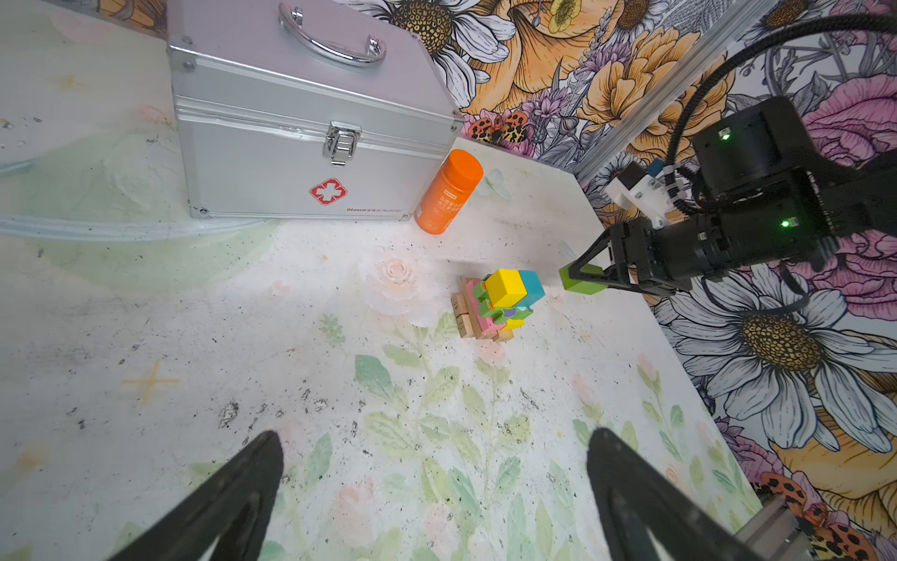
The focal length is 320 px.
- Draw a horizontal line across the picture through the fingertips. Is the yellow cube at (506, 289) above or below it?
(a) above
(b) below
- a
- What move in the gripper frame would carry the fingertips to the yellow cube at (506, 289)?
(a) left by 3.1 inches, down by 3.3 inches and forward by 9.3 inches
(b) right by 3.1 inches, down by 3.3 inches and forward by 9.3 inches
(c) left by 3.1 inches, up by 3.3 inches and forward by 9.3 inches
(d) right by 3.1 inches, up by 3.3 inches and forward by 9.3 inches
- b
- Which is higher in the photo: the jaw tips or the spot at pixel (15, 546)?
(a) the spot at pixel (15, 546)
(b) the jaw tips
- b
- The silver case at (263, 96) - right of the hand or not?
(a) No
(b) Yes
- a
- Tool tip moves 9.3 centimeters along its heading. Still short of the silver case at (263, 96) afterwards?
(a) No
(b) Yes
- b
